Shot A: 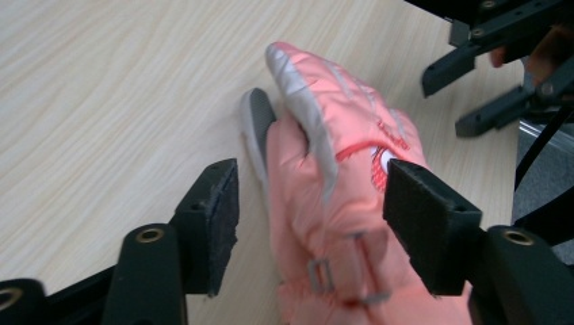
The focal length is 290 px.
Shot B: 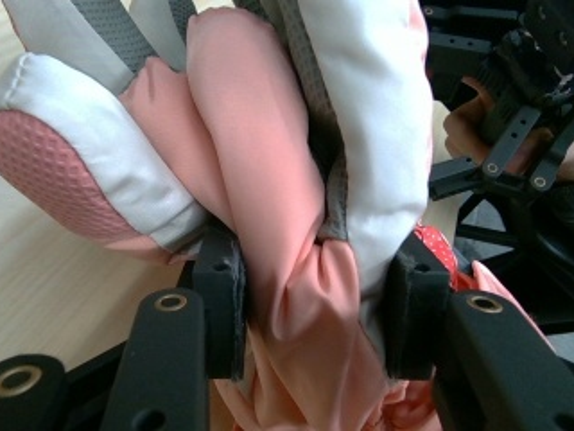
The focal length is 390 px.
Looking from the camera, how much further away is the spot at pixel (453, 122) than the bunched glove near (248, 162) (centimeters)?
19.5 cm

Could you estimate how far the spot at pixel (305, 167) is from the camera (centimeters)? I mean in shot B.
8.0 cm

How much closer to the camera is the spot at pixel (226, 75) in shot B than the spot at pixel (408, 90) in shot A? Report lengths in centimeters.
21.4 cm

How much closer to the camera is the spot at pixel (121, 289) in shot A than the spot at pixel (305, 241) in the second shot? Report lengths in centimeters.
2.8 cm

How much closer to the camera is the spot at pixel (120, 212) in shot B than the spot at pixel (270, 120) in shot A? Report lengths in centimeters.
14.2 cm

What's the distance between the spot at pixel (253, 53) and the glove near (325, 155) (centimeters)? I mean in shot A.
16.2 cm

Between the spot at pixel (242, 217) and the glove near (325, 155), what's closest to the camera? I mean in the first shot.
the glove near (325, 155)

